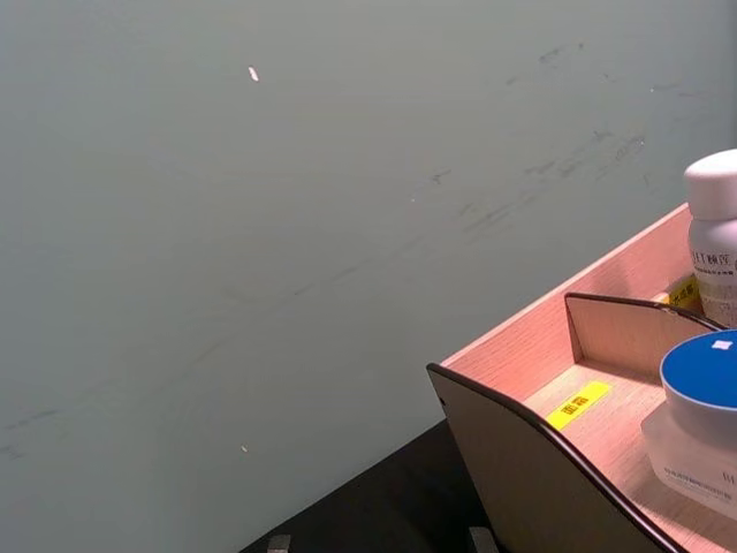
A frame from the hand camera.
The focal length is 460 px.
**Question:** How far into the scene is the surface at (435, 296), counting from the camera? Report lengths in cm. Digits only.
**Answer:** 42.9

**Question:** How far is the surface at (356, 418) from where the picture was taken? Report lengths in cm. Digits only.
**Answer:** 42.5

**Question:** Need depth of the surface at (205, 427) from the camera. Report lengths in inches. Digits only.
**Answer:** 15.1

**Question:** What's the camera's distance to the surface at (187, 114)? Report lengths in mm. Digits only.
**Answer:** 338

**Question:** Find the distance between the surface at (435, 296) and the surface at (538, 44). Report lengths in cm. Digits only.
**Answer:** 25.2

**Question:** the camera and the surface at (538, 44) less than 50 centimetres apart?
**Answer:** Yes

